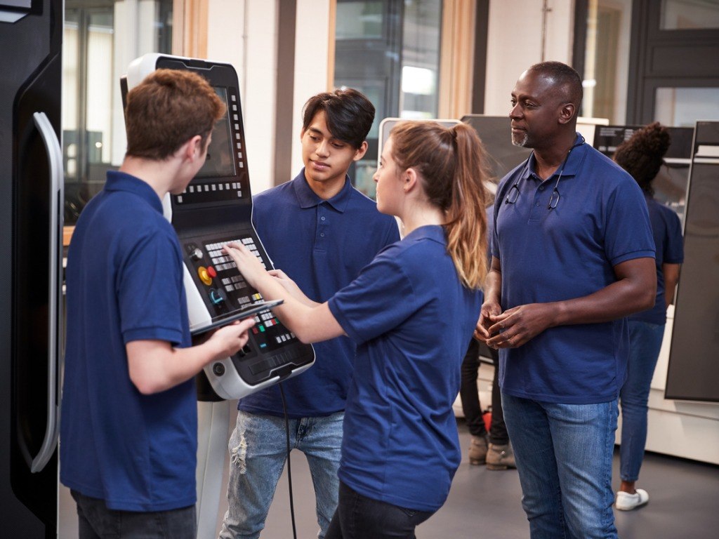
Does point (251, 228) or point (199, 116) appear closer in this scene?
point (199, 116)

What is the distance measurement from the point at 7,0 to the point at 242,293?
756 mm

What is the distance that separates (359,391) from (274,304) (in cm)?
25

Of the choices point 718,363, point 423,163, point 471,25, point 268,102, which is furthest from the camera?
point 471,25

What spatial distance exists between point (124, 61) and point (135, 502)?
3617mm

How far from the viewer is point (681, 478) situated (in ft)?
12.8

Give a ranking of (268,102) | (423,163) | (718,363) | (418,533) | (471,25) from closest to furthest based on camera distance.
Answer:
(423,163) → (418,533) → (718,363) → (268,102) → (471,25)

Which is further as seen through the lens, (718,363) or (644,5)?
(644,5)

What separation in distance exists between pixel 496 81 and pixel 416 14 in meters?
0.80

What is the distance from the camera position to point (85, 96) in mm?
4309

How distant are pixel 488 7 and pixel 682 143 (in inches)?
101

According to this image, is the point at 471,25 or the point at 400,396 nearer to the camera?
the point at 400,396

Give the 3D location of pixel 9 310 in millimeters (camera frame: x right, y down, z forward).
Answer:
(-733, 86, 1735)

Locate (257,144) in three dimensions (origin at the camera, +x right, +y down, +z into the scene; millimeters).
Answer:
(-632, -776, 5129)

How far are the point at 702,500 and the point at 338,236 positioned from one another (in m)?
2.48

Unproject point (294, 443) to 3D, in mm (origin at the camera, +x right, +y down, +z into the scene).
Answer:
(-157, 422, 2002)

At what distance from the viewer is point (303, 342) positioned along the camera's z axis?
5.48ft

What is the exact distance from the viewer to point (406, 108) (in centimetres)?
629

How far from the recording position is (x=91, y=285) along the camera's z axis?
1.30m

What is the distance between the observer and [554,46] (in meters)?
6.18

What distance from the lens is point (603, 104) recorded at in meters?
6.22

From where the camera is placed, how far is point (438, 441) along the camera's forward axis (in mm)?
1572

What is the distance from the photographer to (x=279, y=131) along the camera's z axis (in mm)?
5203
